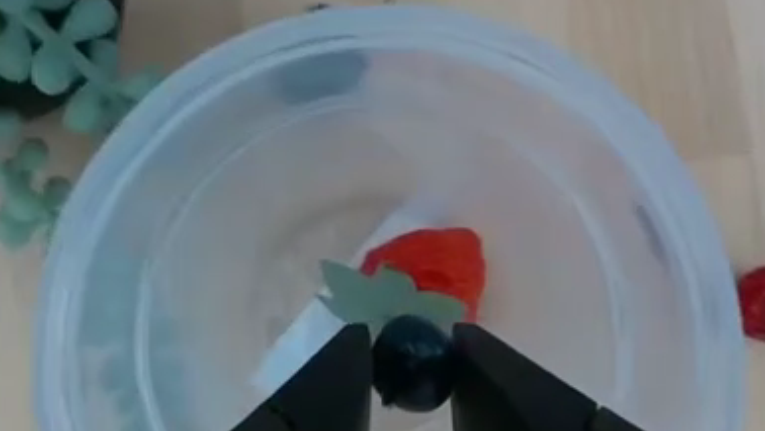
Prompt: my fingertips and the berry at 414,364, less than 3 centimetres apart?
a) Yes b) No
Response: a

